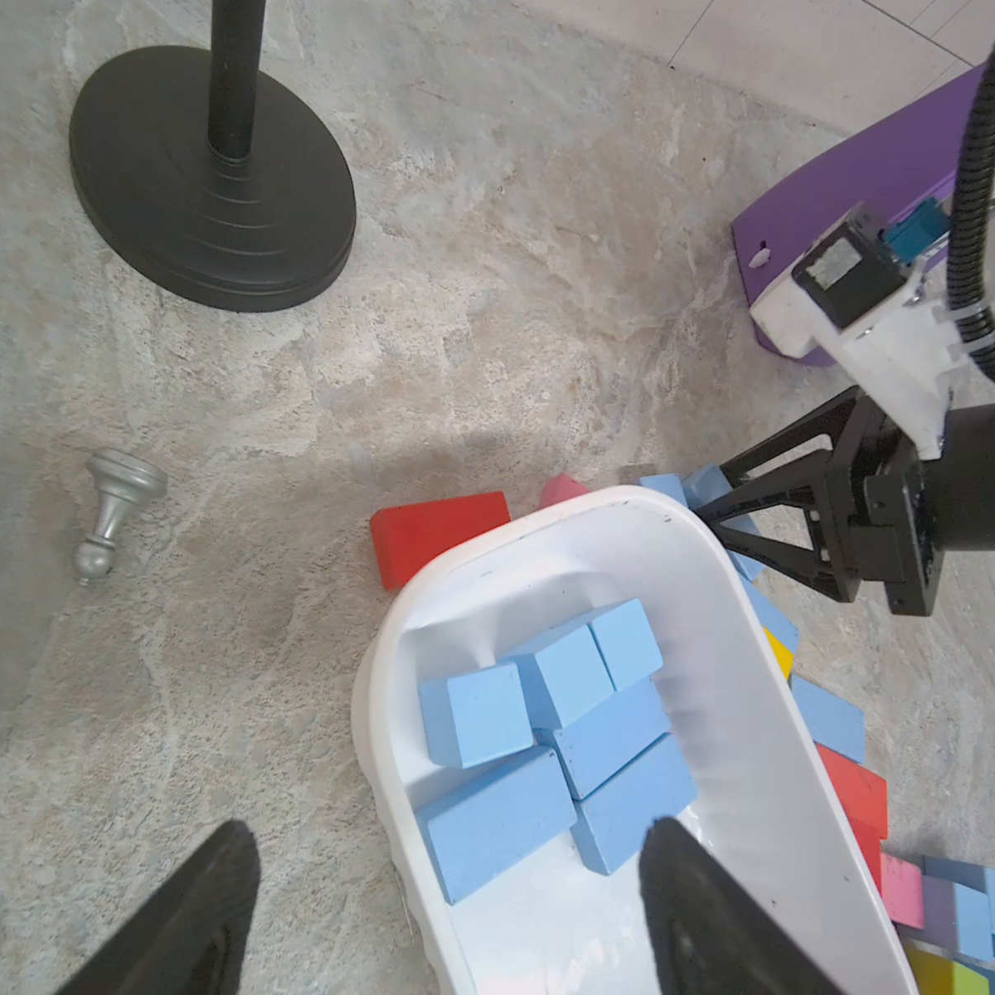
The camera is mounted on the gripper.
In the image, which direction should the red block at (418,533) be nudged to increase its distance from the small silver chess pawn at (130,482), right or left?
Right

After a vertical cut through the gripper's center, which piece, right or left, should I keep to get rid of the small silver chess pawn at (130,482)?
Right

